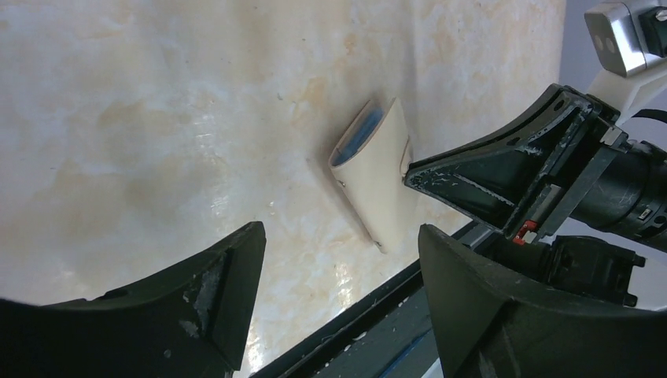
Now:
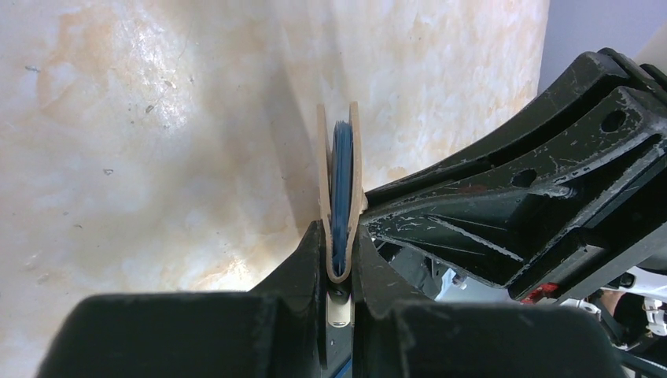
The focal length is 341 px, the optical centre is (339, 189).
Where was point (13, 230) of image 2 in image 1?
[268, 182]
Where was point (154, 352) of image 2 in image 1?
on the gripper
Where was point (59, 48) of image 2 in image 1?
[305, 93]
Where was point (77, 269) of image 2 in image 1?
[284, 214]
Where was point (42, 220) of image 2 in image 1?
[278, 180]
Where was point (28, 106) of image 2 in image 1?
[289, 119]
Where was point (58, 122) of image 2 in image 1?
[296, 129]
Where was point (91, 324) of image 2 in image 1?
on the gripper
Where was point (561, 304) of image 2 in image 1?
on the gripper
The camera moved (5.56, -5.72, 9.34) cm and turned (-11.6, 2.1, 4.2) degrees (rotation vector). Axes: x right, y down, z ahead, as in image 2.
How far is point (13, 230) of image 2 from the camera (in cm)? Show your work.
Same point in image 1: (268, 182)
Lens distortion: small
Without the rotation = (268, 182) rotated by (11.6, -2.1, -4.2) degrees = (250, 117)
Disparity in x = 250 - 13 = 237 px
Pixels from centre = 250 - 339 = -89 px
Depth = (focal length · move right - pixels from centre · move ahead) / disparity = (341 · 5.56 - (-89) · 9.34) / 237 = (1895.96 - (-831.26)) / 237 = 2727.22 / 237 = 11.5 cm
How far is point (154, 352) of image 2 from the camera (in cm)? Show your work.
Same point in image 1: it moves with the camera, so can't triangulate
Depth by eye ≈ 3.0 cm
